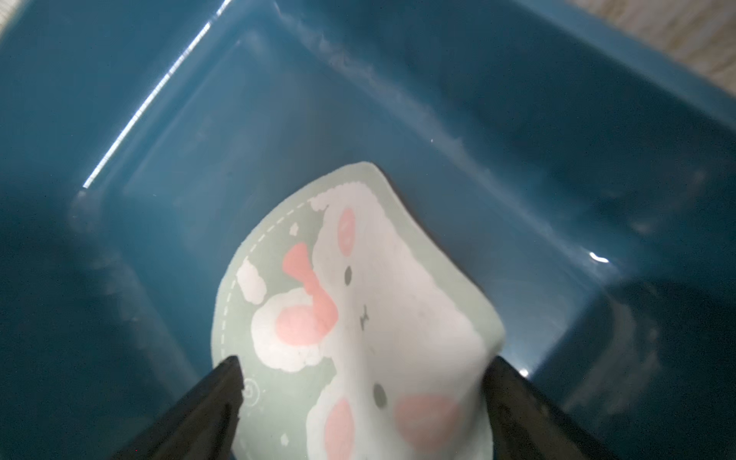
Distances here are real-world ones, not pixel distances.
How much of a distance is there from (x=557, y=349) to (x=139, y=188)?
283 mm

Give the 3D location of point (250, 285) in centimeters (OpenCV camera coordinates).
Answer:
(-6.4, 3.1, 14.8)

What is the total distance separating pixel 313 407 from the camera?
4.85 inches

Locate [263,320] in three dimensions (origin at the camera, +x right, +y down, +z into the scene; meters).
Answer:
(-0.054, 0.047, 0.141)

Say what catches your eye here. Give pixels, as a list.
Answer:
- pale green bunny coaster (358,298)

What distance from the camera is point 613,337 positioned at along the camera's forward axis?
11.9cm

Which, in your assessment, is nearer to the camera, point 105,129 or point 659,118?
point 659,118

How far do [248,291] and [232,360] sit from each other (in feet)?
0.20

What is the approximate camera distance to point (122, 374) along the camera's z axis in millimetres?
152

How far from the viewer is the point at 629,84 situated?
0.08 metres

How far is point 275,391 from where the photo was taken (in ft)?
0.43

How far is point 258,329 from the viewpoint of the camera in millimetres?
141

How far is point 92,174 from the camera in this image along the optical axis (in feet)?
0.66

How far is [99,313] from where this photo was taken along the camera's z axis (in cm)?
16.7

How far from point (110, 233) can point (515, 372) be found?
0.27 metres

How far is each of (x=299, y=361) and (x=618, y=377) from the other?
5.80 inches

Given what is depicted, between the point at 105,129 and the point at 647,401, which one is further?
the point at 105,129

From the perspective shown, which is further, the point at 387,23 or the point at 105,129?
the point at 105,129
